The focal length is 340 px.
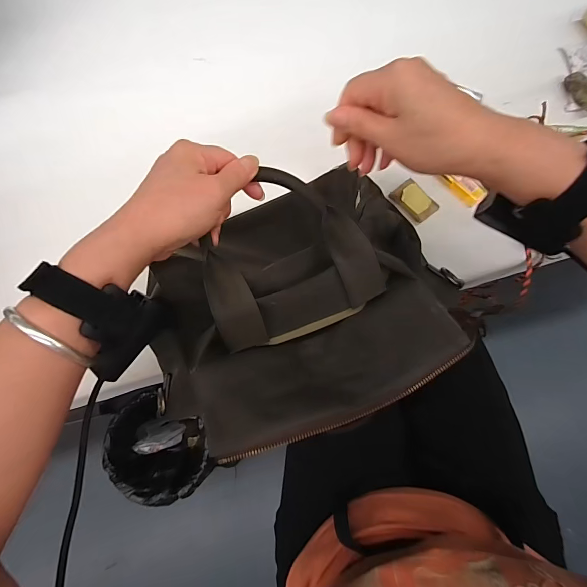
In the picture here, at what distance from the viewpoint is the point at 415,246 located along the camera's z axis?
32.0 cm

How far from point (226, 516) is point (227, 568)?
162 mm

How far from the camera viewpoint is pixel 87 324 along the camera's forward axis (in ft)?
0.673

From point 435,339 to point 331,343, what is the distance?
88 millimetres

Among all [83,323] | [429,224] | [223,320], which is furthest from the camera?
[429,224]

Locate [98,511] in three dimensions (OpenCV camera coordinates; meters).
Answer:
(-0.641, 0.718, 1.118)

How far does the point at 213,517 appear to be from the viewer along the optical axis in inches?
50.78

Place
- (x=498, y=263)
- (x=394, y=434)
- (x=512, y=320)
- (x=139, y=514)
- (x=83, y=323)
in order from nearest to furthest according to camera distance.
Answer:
(x=83, y=323)
(x=498, y=263)
(x=394, y=434)
(x=512, y=320)
(x=139, y=514)

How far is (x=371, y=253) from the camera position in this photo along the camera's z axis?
282 millimetres

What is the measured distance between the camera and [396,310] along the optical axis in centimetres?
29.7

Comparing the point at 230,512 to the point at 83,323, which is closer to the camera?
the point at 83,323

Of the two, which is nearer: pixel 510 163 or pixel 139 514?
pixel 510 163

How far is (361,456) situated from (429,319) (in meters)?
0.337

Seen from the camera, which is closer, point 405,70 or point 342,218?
point 405,70

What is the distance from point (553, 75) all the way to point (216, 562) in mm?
1612

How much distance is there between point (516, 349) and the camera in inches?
24.20

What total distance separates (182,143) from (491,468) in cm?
56.1

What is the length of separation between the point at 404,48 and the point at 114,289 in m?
0.571

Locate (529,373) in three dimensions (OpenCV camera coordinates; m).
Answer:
(0.412, 0.139, 0.596)

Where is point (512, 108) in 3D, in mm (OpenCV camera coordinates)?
(253, -214, 393)

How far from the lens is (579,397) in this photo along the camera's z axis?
0.511 metres

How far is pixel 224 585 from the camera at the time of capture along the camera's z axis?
1.211 m

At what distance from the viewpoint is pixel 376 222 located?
0.286 m
